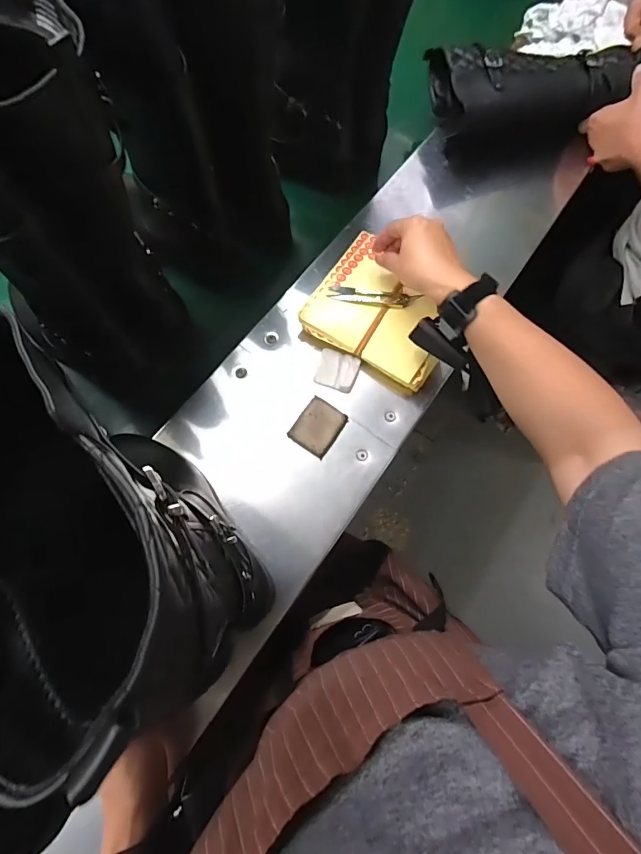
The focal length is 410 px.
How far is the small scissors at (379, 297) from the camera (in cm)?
52.6
